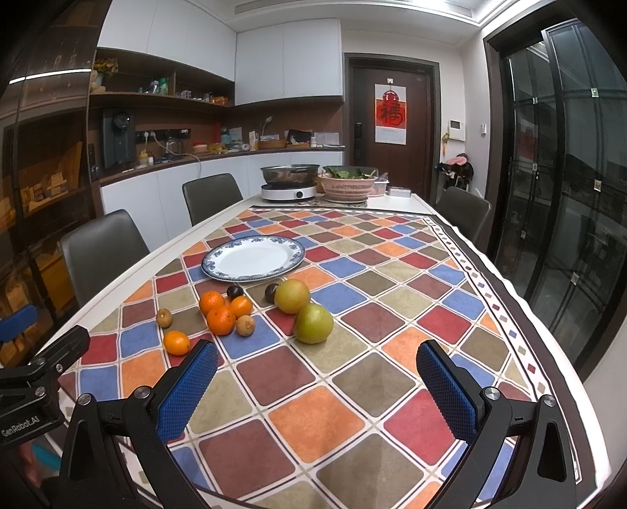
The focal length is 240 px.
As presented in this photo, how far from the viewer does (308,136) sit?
81.69 inches

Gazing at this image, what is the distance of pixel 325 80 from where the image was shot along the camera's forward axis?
159.2cm

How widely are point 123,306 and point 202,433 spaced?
30.8 cm

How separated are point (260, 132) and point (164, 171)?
140.1 cm

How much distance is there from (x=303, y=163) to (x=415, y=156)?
1.211 metres

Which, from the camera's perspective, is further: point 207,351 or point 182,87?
point 182,87

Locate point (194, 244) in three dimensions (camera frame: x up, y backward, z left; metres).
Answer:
(0.070, -0.588, 0.330)

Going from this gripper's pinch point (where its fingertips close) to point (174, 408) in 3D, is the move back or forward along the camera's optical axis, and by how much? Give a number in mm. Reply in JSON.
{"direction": "back", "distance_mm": 67}

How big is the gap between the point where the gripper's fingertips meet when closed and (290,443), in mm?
125

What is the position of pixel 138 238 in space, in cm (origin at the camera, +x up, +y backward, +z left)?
(13.2, -79.7, 74.6)

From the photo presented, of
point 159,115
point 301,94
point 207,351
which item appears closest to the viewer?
point 207,351

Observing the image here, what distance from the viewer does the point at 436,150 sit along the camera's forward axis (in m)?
1.986

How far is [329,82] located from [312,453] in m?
2.267

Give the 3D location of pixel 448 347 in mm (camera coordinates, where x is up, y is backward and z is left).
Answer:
(-99, -266, -168)

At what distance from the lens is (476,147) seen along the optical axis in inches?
64.24

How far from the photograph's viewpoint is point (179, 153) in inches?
57.10

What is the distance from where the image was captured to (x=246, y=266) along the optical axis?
1.522ft

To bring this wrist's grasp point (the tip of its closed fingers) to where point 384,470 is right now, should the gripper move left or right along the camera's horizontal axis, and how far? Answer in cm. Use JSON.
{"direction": "right", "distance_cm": 5.4}

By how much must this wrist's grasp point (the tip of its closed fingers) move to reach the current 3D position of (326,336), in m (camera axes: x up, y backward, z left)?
(-0.042, -0.146, -0.009)

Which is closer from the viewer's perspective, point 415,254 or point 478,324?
point 478,324

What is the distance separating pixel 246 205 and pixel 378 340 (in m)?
0.864

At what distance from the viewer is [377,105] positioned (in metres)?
2.024

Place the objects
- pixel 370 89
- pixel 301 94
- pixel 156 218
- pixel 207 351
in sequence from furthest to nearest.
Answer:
pixel 370 89 > pixel 301 94 > pixel 156 218 > pixel 207 351

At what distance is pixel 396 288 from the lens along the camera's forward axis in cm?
39.4

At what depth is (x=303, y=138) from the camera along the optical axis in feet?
6.818

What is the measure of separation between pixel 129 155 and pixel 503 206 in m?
2.741

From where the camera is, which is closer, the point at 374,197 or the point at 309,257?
the point at 309,257
